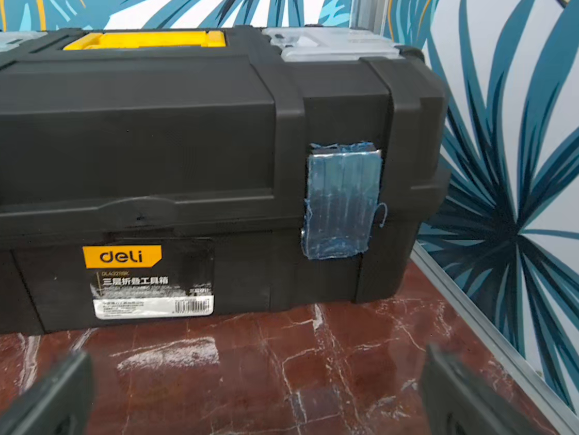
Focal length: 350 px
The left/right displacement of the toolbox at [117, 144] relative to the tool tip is 8.1 centimeters left.
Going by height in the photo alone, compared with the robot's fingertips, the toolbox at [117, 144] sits higher.
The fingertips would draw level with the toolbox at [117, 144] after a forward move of 12.1 centimeters.
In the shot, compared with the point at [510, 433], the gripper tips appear higher.
